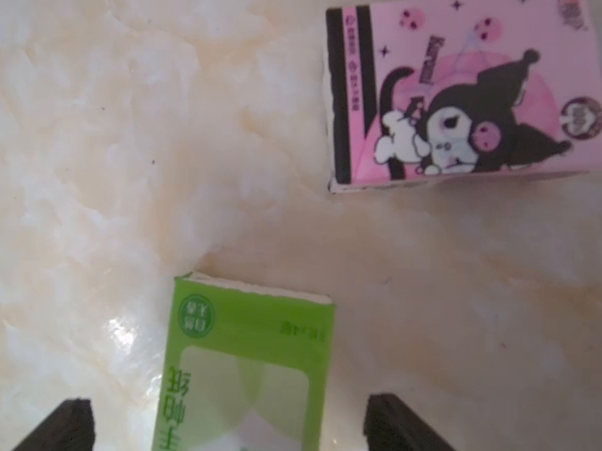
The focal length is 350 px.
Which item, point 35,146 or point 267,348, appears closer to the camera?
point 267,348

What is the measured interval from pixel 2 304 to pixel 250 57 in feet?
0.471

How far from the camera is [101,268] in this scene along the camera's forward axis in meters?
0.131

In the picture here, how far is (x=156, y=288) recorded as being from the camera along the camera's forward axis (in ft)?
0.432

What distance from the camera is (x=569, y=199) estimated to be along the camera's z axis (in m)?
0.143

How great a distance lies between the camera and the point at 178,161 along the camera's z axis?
0.136m

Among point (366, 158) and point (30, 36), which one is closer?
point (366, 158)

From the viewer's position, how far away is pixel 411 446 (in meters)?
0.086

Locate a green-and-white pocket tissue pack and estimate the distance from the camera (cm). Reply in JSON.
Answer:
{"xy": [241, 406], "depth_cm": 10.2}

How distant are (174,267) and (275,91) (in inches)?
2.99

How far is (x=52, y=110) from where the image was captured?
0.135 m

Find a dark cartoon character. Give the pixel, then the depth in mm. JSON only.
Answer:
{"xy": [463, 90], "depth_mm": 115}

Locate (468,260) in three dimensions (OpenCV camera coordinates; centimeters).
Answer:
(5.6, 1.2, 13.9)

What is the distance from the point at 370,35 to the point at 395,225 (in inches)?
2.38

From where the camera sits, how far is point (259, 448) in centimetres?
10.2

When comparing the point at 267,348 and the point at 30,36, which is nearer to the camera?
the point at 267,348

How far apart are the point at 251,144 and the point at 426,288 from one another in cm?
8.0

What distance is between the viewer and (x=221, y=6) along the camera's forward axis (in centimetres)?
14.2

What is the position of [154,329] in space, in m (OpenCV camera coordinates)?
(-0.058, 0.038, 0.130)
